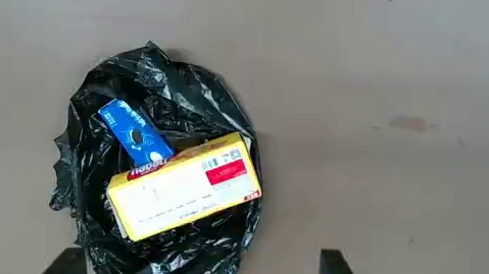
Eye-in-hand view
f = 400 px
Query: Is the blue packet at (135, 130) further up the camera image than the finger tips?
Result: Yes.
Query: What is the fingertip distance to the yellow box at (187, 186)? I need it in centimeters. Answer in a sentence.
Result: Distance from the claw tips to the yellow box at (187, 186) is estimated at 40.1 cm.
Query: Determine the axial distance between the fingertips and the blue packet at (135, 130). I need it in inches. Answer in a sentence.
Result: In the gripper's forward direction, the gap from the tips to the blue packet at (135, 130) measures 16.0 in.
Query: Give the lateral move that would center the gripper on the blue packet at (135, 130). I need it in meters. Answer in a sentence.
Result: Centering the tool tip on the blue packet at (135, 130) calls for a sideways translation of 0.128 m to the left.
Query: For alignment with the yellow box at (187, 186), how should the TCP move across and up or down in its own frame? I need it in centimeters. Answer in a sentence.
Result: To line the gripper up with the yellow box at (187, 186) in its own frame, it should move 5.3 cm to the left and 8.3 cm down.
